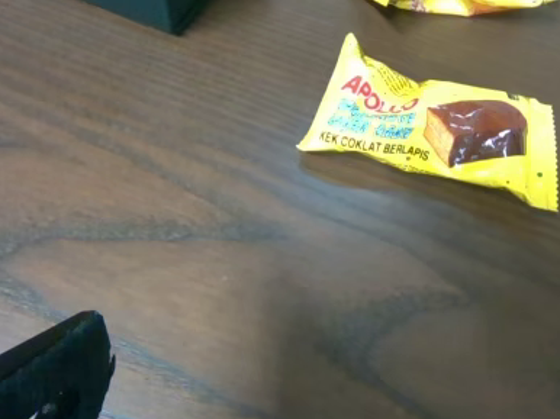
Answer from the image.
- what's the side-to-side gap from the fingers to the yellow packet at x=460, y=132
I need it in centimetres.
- 5 centimeters right
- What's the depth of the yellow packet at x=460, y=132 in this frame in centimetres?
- 19 centimeters
